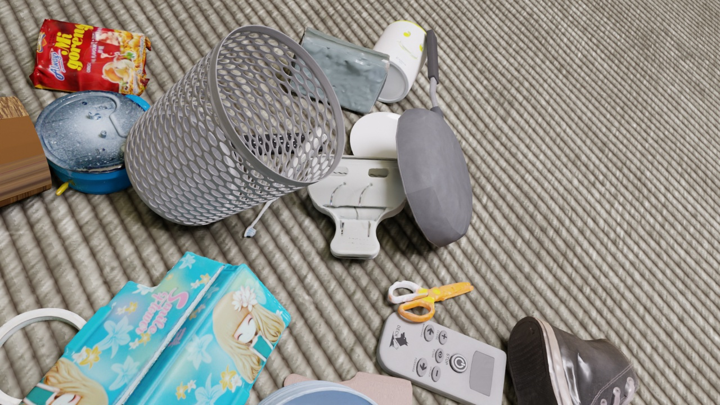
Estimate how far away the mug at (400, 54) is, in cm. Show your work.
Edge pixels: (398, 20), (398, 101)
Physical span parallel to the image plane ≈ 12.5 cm
Span in the image = 101 - 20 = 81 px
Focal length ≈ 520 px
Distance = focal length × physical span / span in the image = 520 × 12.5 / 81 = 80.2 cm
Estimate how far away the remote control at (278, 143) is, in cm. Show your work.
Edge pixels: (244, 141), (306, 138)
Physical span parallel to the image plane ≈ 8.2 cm
Span in the image = √((306 - 244)² + (141 - 138)²) = 62 px
Distance = focal length × physical span / span in the image = 520 × 8.2 / 62 = 68.8 cm
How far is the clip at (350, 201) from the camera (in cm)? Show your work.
Edge pixels: (356, 156), (356, 259)
Physical span parallel to the image plane ≈ 12.4 cm
Span in the image = 259 - 156 = 103 px
Distance = focal length × physical span / span in the image = 520 × 12.4 / 103 = 62.6 cm
